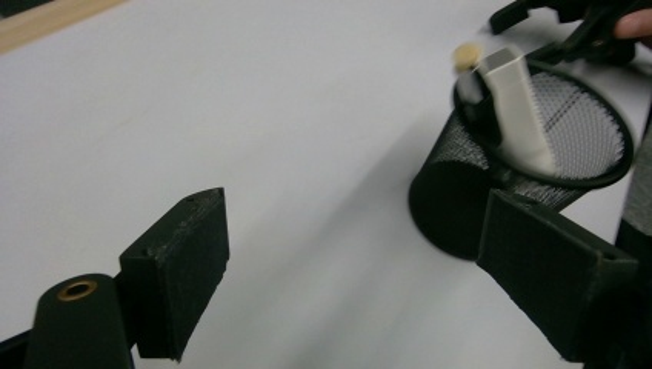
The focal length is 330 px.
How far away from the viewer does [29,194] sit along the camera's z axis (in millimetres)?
237

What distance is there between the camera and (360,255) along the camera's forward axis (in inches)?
8.93

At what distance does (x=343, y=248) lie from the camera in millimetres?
229

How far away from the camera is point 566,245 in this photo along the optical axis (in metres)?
0.070

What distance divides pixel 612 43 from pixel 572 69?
2.64 inches

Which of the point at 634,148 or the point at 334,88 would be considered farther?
the point at 334,88

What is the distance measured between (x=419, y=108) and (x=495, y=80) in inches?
6.11

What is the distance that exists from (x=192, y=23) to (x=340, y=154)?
0.247 metres

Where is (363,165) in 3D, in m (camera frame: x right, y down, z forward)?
(0.032, -0.015, 0.272)

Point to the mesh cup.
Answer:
(463, 194)

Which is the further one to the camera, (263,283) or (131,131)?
(131,131)

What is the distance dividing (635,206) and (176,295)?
13.48 inches

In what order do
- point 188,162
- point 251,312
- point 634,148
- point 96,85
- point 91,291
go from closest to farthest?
point 91,291, point 634,148, point 251,312, point 188,162, point 96,85

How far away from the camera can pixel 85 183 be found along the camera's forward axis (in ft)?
0.806

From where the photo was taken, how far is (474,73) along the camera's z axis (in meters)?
0.168

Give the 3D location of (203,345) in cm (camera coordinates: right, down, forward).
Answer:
(-6.9, 9.2, 18.9)

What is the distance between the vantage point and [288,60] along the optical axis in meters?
0.347

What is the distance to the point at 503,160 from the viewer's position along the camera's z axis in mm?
153
